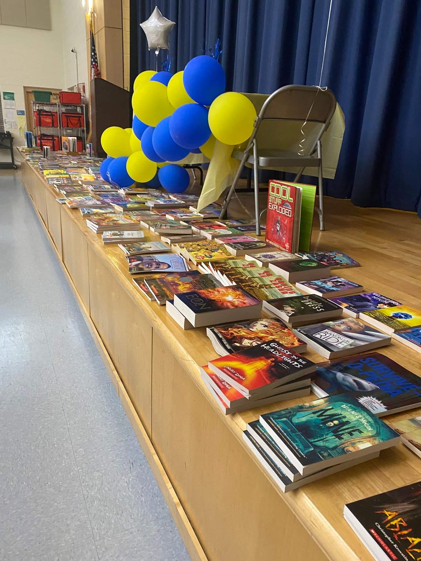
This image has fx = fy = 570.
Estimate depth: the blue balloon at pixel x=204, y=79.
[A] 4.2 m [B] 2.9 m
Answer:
B
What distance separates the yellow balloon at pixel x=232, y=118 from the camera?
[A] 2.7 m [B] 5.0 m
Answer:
A
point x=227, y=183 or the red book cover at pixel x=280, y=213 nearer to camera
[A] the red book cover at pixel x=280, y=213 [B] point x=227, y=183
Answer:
A
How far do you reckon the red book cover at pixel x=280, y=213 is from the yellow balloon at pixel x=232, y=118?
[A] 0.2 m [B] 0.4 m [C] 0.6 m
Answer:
C
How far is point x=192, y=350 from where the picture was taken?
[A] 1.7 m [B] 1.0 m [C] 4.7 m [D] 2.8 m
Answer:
A
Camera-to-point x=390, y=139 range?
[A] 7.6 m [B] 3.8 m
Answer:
B
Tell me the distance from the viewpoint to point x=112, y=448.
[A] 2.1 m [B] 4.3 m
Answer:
A
